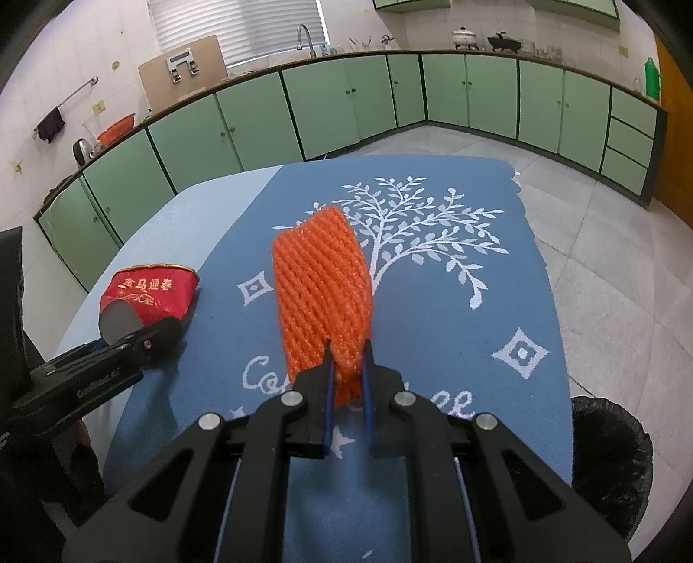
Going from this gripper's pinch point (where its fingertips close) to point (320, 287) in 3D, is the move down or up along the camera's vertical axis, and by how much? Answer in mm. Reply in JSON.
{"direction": "up", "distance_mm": 34}

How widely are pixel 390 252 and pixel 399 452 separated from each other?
15.6 cm

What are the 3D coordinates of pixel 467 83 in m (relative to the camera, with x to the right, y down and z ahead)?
(0.960, -1.613, 1.537)

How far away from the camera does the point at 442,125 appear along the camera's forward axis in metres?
2.038

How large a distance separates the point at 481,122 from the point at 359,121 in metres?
1.017

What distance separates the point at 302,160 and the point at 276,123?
13.58 inches

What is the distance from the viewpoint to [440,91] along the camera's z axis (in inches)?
70.39

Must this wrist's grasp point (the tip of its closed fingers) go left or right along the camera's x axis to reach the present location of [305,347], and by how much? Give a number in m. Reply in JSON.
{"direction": "left", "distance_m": 0.022}

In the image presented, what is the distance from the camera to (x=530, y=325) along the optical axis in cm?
13.4

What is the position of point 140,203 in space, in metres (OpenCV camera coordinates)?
(-1.183, -0.452, 1.116)

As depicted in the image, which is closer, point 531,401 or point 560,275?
point 531,401

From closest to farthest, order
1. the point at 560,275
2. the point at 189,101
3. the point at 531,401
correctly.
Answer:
the point at 531,401 → the point at 560,275 → the point at 189,101

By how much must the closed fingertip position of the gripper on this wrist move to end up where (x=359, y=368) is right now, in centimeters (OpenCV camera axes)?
(0.3, -0.2, -2.3)

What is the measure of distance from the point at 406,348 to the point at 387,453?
84 millimetres

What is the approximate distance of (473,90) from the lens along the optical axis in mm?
1547

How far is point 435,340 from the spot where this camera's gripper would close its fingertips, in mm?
50

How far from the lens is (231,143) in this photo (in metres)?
1.327

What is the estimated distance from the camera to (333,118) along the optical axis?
1622 mm

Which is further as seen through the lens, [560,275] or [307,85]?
[307,85]

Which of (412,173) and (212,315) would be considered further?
(412,173)

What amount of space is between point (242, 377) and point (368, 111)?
83.44 inches

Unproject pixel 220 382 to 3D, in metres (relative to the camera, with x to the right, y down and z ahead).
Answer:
(-0.082, 0.063, 0.147)

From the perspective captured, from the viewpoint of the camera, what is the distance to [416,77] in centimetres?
178.4

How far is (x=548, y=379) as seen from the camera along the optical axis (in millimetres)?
109

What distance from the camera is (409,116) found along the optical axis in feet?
6.536

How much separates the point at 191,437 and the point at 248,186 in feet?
1.223

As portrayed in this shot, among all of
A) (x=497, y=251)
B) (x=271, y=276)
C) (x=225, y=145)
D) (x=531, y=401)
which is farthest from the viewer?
(x=225, y=145)
